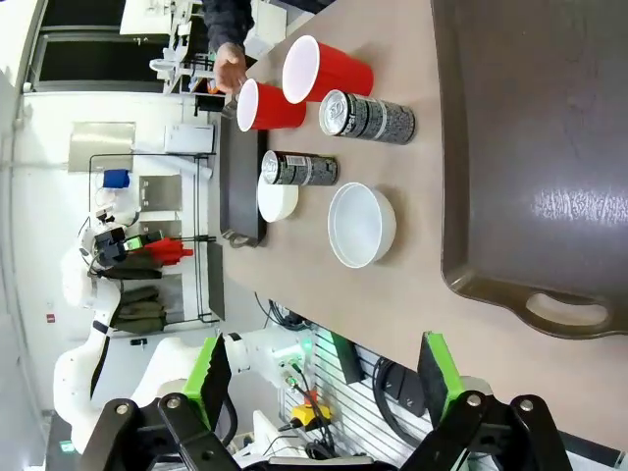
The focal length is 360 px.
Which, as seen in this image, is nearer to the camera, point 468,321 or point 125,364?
point 468,321

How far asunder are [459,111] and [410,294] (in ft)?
0.770

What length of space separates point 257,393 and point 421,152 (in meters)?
3.462

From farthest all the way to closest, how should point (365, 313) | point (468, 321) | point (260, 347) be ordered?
1. point (260, 347)
2. point (365, 313)
3. point (468, 321)

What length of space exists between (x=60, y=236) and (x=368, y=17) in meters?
4.350

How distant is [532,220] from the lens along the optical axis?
29.9 cm

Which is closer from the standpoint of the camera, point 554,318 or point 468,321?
point 554,318

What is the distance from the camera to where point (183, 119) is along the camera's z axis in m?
3.989

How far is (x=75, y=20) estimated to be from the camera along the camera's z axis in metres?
2.973

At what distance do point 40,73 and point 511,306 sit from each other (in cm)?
478.9

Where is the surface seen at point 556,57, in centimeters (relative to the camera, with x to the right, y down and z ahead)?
(22.9, -17.6, 24.7)

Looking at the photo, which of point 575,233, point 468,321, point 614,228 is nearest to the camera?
point 614,228

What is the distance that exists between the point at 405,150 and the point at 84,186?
4.250 meters

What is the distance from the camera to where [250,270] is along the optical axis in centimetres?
90.2

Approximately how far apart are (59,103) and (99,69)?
63.4 centimetres

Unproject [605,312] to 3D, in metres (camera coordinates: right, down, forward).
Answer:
(0.252, 0.060, 0.230)

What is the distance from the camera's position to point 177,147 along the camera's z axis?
156.18 inches

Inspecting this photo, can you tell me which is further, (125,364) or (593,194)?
(125,364)

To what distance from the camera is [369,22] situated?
1.521 feet

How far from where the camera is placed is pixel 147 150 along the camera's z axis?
3.853m

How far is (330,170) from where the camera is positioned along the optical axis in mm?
547

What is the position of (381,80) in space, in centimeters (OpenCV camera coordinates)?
(9.4, -23.0, 46.3)

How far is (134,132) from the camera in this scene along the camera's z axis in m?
3.745
